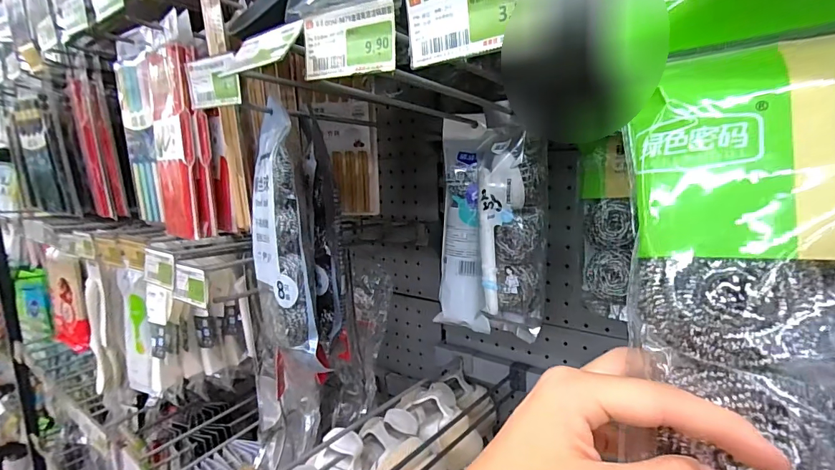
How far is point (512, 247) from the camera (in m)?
0.460
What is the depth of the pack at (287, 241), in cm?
43.1
